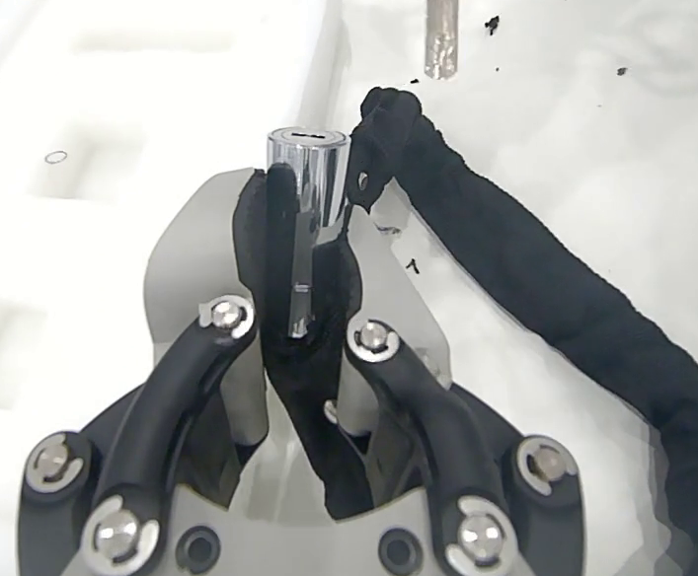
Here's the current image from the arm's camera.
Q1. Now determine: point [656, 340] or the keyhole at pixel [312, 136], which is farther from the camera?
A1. Point [656, 340].

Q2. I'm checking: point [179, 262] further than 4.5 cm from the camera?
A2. Yes.

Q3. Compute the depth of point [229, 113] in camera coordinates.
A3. Roughly 20.5 cm.

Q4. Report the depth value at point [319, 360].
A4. Roughly 11.5 cm.

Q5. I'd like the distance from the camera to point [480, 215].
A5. Roughly 20.2 cm.

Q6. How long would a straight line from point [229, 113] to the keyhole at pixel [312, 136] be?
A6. Roughly 12.4 cm.

